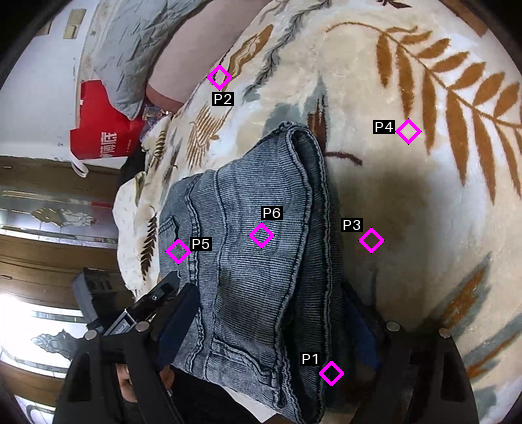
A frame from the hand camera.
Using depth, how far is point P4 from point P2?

About 15.3 in.

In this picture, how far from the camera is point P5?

It's about 7.1 in away.

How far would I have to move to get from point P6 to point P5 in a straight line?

About 4.0 in apart.

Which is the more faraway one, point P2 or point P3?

Point P2 is more distant.

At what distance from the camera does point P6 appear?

About 4.6 in.

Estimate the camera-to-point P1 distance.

The depth is 3.2 in.

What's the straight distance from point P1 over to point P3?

Around 2.9 in, point to point.

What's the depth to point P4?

2.9 in from the camera.

